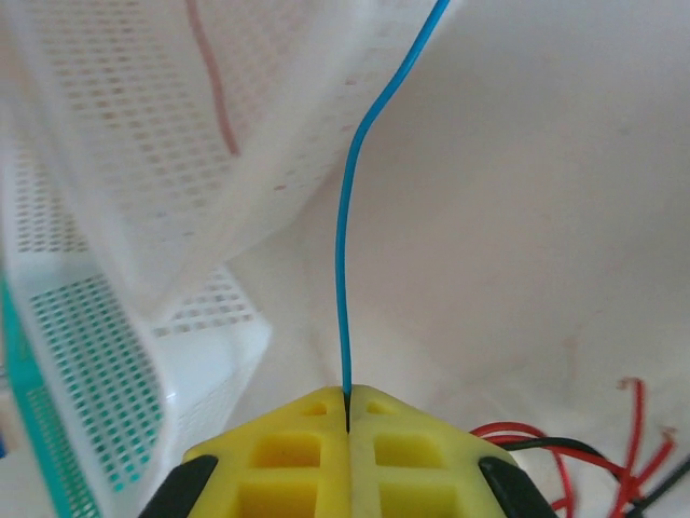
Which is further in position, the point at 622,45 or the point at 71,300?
the point at 71,300

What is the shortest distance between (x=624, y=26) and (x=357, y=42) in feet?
0.350

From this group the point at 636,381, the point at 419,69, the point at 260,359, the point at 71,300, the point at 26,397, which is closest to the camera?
the point at 636,381

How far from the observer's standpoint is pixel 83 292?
497 mm

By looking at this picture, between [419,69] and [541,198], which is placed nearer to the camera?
[541,198]

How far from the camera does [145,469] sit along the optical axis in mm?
398

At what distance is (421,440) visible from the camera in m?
0.071

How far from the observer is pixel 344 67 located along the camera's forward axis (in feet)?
0.377

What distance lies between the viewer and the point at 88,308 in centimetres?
48.8

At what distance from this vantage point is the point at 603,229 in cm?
16.4

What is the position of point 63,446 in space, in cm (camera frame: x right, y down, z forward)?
(-40.9, 27.3, 61.3)

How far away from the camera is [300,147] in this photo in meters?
0.136

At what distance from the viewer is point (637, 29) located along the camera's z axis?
5.76 inches

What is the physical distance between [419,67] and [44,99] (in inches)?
9.54

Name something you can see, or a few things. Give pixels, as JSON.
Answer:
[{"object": "blue cable", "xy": [341, 270]}]

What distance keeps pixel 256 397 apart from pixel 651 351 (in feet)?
0.959

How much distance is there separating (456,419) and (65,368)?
41.2cm

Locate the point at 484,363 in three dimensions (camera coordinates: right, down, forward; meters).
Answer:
(0.070, 0.052, 0.210)
